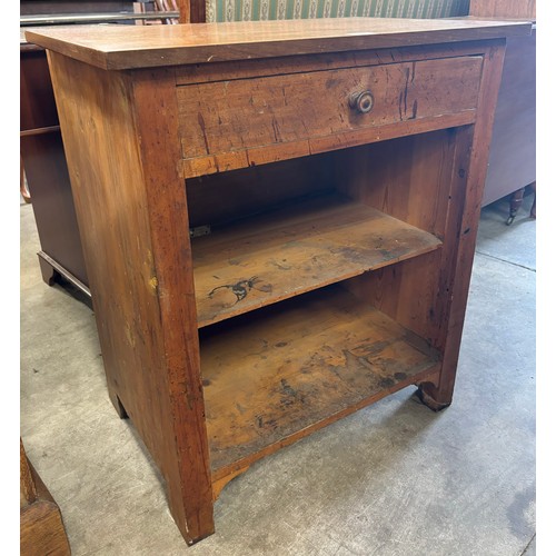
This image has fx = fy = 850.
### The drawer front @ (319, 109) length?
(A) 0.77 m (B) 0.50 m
(B)

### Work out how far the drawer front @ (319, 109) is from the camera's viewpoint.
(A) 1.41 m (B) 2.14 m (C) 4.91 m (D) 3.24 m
(A)

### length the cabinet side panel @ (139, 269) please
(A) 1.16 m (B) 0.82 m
(B)

